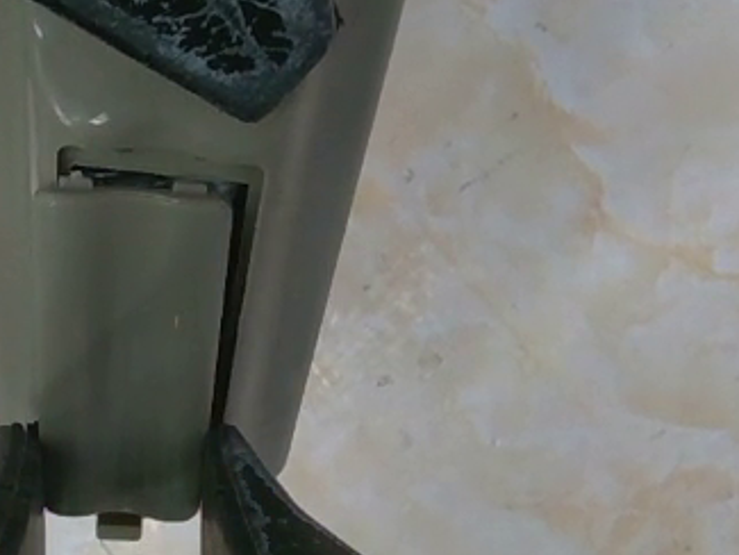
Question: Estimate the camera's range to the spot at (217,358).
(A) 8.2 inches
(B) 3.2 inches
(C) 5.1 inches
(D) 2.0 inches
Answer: C

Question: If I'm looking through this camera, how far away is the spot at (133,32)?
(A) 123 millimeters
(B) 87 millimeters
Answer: B

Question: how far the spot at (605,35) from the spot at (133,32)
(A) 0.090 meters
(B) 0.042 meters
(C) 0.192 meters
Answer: C

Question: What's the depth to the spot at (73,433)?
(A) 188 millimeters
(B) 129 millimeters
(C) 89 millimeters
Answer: B

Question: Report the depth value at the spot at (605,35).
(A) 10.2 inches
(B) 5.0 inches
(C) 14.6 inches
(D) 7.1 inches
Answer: A

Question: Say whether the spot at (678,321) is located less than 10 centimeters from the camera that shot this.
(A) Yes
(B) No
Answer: B

